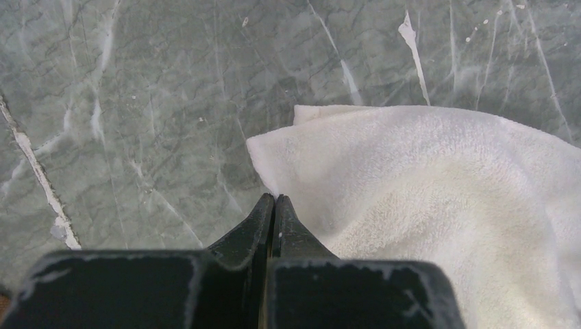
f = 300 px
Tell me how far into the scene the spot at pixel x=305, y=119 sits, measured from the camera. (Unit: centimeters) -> 16.4 centimeters
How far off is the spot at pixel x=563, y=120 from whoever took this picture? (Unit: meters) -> 0.177 meters
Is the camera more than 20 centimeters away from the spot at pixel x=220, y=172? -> no
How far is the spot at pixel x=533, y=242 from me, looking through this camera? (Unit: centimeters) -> 17.5 centimeters
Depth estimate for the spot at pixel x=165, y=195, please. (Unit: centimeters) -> 17.2 centimeters
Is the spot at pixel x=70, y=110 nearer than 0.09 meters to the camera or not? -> no
